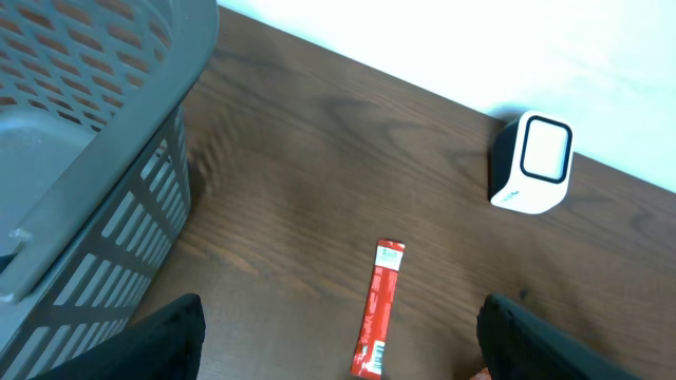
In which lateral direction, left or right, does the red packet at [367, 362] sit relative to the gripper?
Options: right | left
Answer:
right
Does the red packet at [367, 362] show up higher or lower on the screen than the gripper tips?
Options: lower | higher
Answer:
lower
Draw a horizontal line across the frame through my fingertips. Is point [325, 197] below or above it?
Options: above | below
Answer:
above
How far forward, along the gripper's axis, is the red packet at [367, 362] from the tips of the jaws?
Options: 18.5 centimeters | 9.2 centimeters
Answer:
18.5 centimeters
